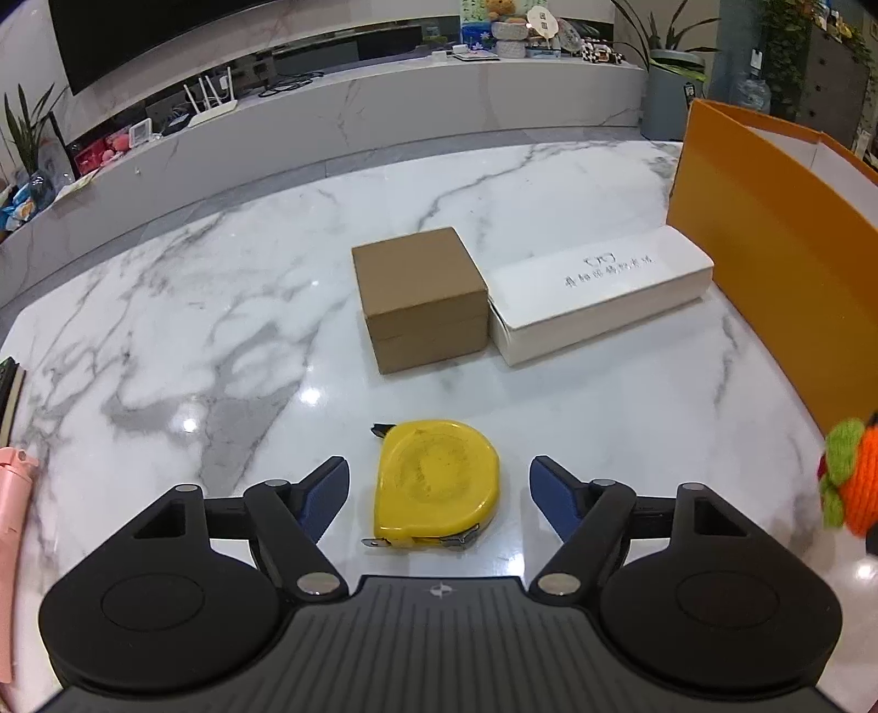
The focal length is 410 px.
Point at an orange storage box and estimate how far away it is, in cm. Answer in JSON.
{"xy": [769, 264], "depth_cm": 17.9}
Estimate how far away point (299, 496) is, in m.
0.098
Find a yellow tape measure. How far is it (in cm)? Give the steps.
Location: (437, 483)
Opposite edges: (375, 483), (500, 483)
Size in pixels = 500 - 375 = 125 px
Physical size ~ 4.7 cm
Distance = focal length * physical size / size in pixels = 410 * 4.7 / 125 = 15.4 cm
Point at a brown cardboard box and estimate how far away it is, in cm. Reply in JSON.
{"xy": [420, 302], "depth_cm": 17.3}
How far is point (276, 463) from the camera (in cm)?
17.5
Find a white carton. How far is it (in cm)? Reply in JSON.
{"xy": [598, 296], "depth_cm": 19.0}
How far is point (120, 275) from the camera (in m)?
0.296
